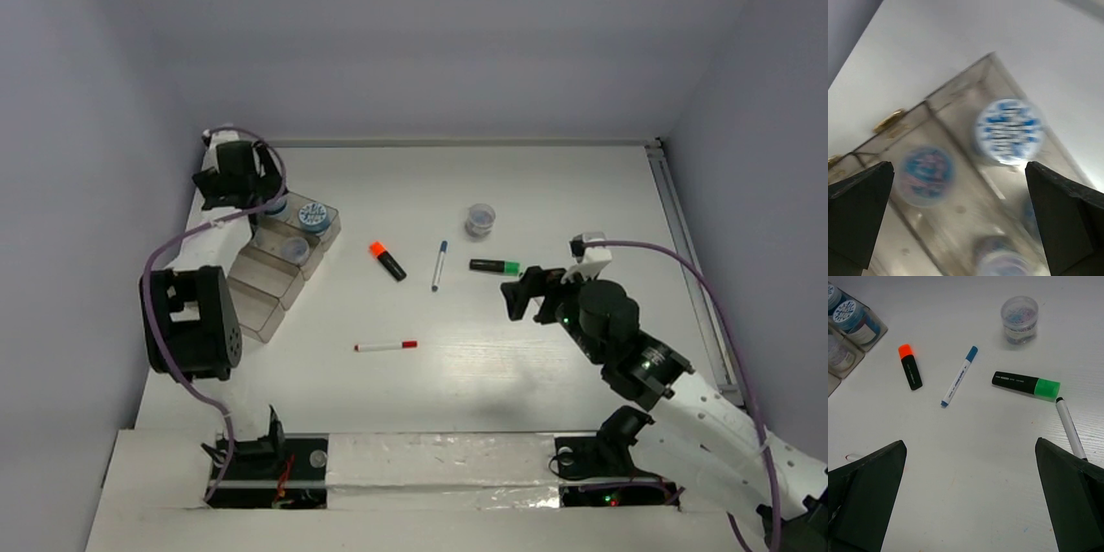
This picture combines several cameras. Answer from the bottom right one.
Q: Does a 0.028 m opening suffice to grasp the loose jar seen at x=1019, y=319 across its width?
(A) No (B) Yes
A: (A)
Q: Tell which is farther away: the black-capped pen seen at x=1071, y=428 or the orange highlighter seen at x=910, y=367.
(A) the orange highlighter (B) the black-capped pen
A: (A)
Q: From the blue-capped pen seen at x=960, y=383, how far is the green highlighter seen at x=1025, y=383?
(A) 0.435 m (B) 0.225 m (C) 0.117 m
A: (C)
